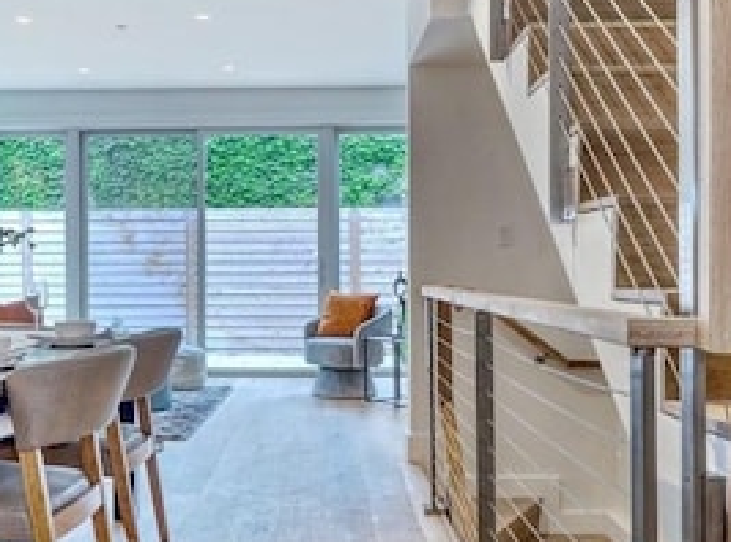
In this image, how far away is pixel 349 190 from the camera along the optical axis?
9.61 metres

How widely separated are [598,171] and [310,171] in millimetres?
7217

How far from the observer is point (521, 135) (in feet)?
10.0

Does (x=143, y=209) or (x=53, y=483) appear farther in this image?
(x=143, y=209)

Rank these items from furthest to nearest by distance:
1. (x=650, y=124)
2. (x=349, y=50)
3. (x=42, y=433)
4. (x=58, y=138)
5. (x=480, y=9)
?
(x=58, y=138) > (x=349, y=50) > (x=480, y=9) > (x=650, y=124) > (x=42, y=433)

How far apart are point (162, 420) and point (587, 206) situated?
4807 mm

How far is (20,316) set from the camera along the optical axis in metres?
8.09

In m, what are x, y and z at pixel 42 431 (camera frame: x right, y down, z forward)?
(-0.75, 0.37, 2.33)

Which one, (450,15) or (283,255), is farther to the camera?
(283,255)

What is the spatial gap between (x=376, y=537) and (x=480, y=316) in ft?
5.14

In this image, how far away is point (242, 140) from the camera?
961 cm

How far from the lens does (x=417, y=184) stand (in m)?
5.35

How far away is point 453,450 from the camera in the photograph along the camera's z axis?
3940mm

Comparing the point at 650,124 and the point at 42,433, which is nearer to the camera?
the point at 42,433

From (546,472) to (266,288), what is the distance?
5199 mm

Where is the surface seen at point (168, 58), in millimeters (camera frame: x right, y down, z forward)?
(-1558, -1667, 8086)

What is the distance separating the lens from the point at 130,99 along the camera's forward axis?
9.43 meters

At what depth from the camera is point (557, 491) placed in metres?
4.57

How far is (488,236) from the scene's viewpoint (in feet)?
17.7

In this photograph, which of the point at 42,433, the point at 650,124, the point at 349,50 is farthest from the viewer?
the point at 349,50

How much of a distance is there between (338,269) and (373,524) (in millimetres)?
5467

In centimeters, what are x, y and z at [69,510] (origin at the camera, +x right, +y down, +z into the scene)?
(-74, 60, 251)

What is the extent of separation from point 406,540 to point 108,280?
20.3 ft
